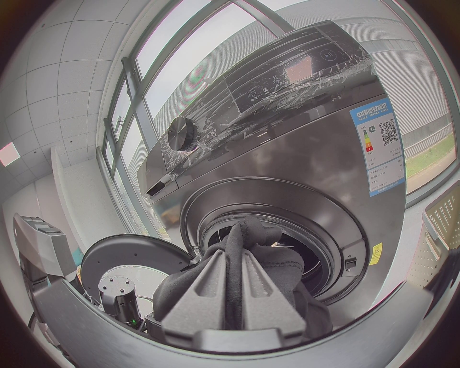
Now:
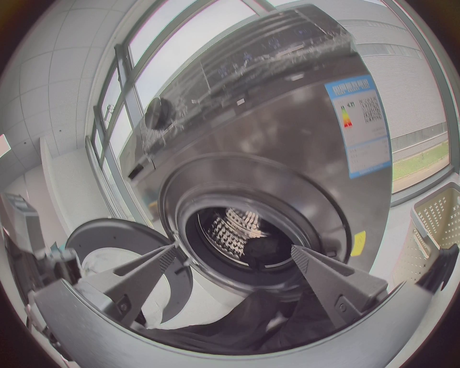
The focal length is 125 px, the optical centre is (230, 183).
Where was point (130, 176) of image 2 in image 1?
[149, 192]
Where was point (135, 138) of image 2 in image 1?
[154, 155]
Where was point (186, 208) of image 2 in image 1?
[210, 226]
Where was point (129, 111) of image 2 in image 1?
[140, 123]
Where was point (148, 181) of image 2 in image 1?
[169, 198]
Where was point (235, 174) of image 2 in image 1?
[263, 195]
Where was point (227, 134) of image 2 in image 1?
[257, 158]
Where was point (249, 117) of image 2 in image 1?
[279, 143]
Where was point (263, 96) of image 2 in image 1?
[293, 122]
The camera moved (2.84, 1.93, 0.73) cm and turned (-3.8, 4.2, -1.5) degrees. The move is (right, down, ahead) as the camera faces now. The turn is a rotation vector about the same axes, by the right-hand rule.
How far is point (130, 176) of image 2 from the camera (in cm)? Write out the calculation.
Match in image 1: (149, 192)
Lens distortion: too large to triangulate
Estimated depth ≈ 30.7 cm
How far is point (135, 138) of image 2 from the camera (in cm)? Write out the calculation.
Match in image 1: (154, 155)
Lens distortion: too large to triangulate
Estimated depth ≈ 24.5 cm
